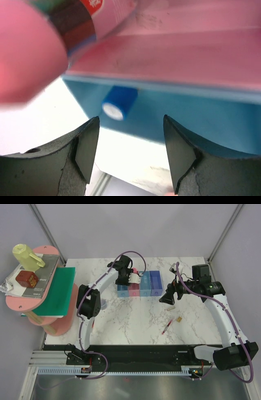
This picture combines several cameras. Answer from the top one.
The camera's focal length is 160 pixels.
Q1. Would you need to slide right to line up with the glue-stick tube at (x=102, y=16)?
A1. no

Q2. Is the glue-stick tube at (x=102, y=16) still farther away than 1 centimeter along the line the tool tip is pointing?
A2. yes

